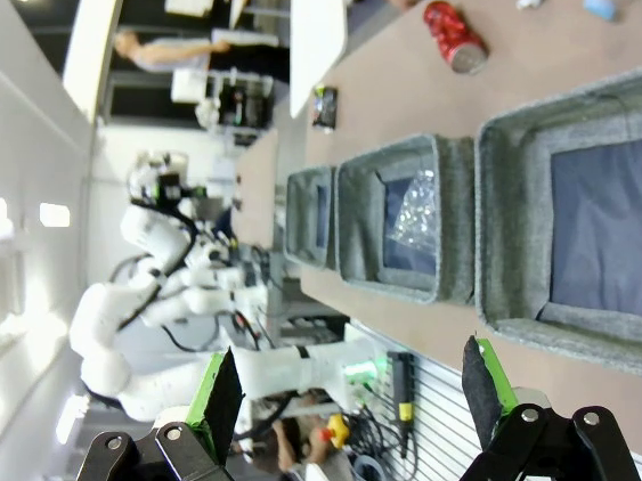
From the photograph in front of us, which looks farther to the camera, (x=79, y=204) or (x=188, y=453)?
(x=79, y=204)

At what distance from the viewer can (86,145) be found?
490.8 centimetres

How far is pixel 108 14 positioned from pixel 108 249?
3.273 meters

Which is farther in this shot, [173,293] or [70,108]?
[70,108]

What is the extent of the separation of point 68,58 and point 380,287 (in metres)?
5.796

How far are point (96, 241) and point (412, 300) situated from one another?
5.700 metres

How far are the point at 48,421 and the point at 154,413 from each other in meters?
3.567

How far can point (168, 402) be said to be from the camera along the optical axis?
86.9cm

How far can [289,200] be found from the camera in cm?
107.6

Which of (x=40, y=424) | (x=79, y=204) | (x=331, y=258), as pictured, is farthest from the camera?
(x=79, y=204)

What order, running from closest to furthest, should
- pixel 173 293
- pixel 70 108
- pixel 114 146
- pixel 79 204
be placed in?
1. pixel 173 293
2. pixel 70 108
3. pixel 79 204
4. pixel 114 146

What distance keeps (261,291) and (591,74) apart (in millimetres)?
1919

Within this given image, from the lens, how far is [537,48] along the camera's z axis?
412 millimetres

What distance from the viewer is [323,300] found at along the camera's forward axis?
1.038 m

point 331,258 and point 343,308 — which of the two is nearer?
point 331,258

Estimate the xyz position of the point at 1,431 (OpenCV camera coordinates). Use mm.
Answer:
(-2232, 1317, 2060)

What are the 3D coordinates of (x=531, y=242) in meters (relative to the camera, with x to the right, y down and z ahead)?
(0.231, 0.001, 0.419)

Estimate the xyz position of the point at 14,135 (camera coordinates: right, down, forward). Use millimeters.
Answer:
(-2403, -834, 2572)

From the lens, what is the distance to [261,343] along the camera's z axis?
215.9 cm

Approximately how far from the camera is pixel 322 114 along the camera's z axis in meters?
0.976

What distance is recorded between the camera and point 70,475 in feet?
10.040

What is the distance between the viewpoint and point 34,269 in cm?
319.0

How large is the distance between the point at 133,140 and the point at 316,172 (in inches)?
204.37
